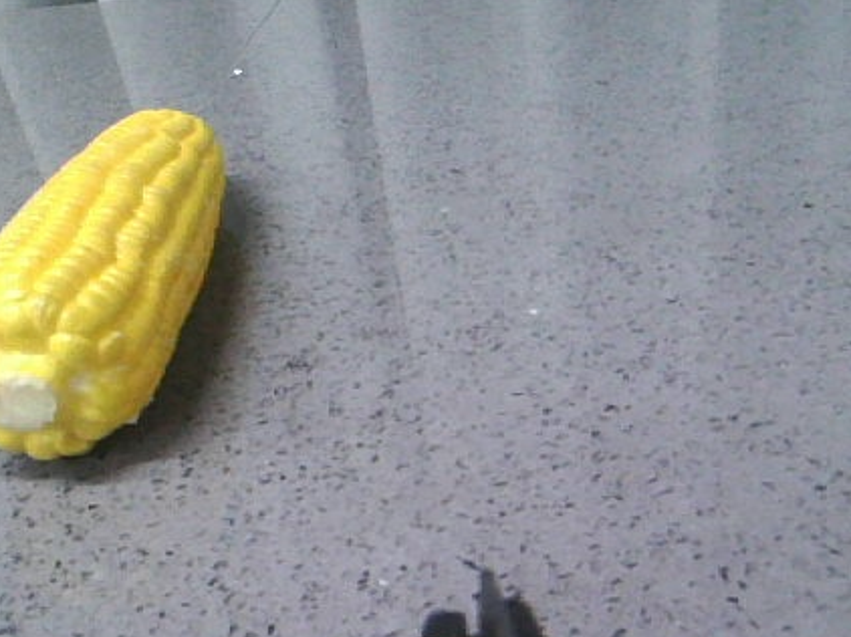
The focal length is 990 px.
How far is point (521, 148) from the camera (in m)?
0.384
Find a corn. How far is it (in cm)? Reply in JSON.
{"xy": [53, 335], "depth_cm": 21.5}
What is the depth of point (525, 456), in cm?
22.6
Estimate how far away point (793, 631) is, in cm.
17.7
